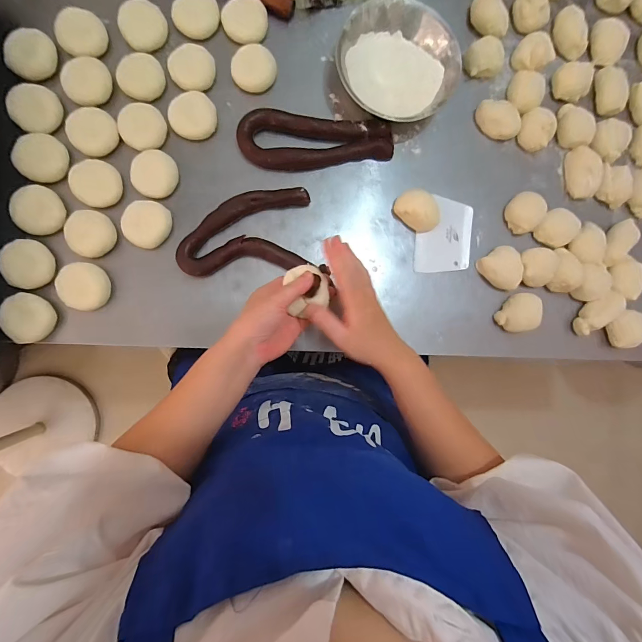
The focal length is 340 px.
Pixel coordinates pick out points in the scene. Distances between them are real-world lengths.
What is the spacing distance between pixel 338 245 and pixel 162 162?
29.5cm

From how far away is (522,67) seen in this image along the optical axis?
0.591m

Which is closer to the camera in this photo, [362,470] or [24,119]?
[362,470]

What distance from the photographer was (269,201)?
1.684 feet

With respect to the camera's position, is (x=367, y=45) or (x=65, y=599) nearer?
(x=65, y=599)

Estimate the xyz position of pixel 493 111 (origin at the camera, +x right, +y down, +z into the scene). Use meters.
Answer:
(0.288, -0.352, 0.575)

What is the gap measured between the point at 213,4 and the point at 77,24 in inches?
7.82

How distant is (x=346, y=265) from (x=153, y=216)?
0.296m

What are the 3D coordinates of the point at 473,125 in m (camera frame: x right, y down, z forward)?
(0.257, -0.330, 0.578)

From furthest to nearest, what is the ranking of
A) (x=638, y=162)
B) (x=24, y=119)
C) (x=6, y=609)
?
(x=638, y=162)
(x=24, y=119)
(x=6, y=609)

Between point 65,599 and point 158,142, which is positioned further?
point 158,142

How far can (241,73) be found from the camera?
0.519 m

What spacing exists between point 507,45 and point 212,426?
773mm

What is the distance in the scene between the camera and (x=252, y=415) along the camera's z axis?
0.403 meters

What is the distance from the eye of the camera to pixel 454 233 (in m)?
0.563

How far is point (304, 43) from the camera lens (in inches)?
21.80

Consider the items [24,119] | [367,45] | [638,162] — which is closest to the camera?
[24,119]

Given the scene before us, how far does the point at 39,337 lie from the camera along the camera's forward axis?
47.4 cm

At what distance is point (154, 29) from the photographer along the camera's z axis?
503 millimetres

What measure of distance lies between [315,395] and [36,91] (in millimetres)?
586

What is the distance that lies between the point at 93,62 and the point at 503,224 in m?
0.685

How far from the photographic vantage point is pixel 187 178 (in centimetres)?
51.5

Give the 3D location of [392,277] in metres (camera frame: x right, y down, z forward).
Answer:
(0.114, -0.071, 0.549)
